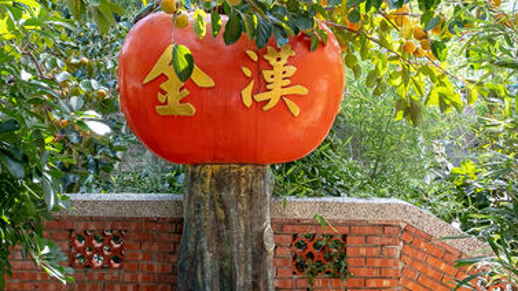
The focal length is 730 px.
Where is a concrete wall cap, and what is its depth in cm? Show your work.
Pixel: (289, 213)
Edge pixels: (70, 196), (487, 246)
Apparent span = sqrt((487 - 70)^2 + (246 - 196)^2) = 420 px
Real span ≈ 253.6 cm
Depth = focal length * real span / apparent span = 730 * 253.6 / 420 = 440.8 cm
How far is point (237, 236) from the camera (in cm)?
393.4
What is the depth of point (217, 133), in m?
2.718
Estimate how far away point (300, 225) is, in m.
4.468
